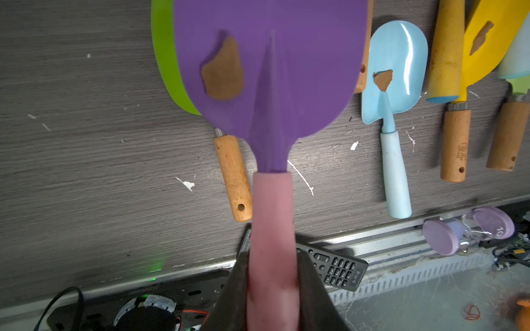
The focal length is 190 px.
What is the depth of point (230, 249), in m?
0.226
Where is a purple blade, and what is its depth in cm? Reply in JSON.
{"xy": [301, 39], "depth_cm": 7.0}
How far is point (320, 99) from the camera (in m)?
0.077
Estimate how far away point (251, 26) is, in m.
0.068
